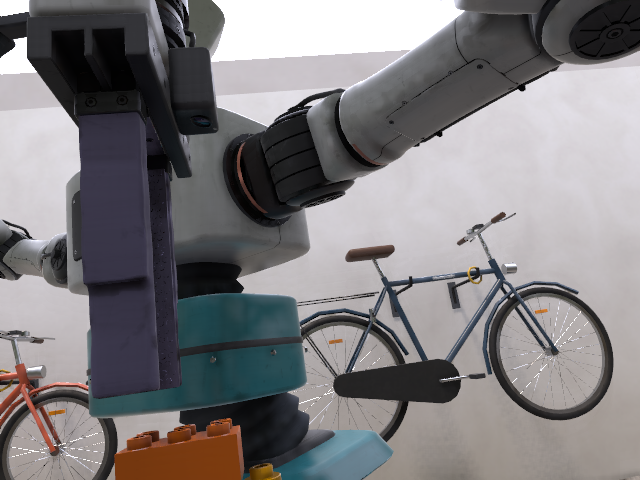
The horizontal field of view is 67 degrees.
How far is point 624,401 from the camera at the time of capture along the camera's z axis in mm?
2860

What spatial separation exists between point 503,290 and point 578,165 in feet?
4.011

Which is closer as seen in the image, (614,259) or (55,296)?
(55,296)

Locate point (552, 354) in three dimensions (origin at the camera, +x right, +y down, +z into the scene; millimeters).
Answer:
(1200, 591, 2506)

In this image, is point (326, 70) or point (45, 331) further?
point (326, 70)

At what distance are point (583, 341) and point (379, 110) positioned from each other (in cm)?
303.1

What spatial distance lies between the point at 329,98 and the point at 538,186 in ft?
10.035

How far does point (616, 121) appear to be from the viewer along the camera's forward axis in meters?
3.365

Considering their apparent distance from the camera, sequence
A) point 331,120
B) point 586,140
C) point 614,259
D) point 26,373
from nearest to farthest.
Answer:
point 331,120
point 26,373
point 614,259
point 586,140

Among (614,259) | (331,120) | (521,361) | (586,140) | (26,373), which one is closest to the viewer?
(331,120)

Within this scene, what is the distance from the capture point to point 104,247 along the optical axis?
196 millimetres

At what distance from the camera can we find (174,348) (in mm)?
250

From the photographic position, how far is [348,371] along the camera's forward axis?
2.352 m

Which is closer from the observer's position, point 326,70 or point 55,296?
point 55,296

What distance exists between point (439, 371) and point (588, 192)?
5.673 feet

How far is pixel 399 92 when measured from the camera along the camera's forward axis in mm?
400

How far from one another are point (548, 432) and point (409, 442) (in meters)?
0.815

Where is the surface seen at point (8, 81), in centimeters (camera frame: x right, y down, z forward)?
(-189.4, -96.4, 295.2)

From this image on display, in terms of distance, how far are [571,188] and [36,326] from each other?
10.917ft

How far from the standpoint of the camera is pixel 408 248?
295.8cm

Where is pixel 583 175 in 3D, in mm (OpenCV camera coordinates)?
(1750, -428, 3225)

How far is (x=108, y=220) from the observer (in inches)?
7.87

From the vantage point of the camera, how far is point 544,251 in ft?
10.013
